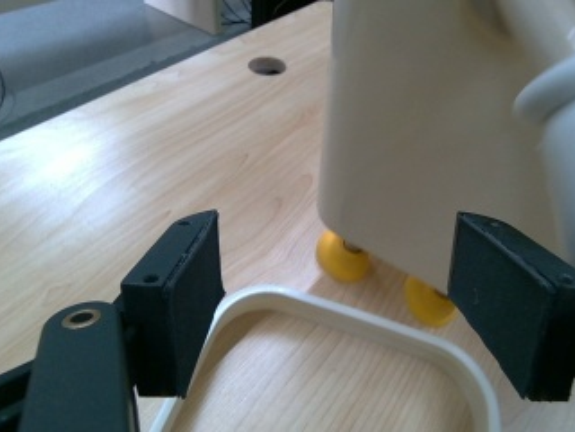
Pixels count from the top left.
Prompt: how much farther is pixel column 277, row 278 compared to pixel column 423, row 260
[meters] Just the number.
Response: 0.091

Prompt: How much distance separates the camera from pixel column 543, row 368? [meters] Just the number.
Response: 0.069

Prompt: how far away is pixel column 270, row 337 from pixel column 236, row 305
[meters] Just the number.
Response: 0.035

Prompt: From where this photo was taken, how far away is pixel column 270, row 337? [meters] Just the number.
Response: 0.263

